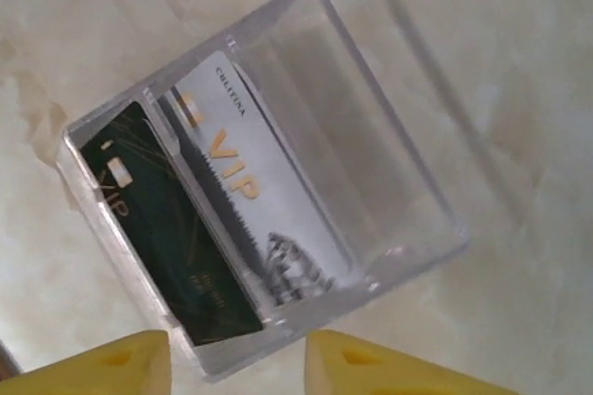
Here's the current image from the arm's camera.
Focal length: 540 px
### If I wanted my jaws lined up with the dark card seen at (179, 238), how far would I slide sideways? No need to be exact.
Left by 2 cm.

### How much more forward travel do the fingers need to be level with the pale grey card seen at (257, 187)? No need to be exact.
10 cm.

### is it lined up with the pale grey card seen at (257, 187) within 4 cm or not
Answer yes or no.
Yes.

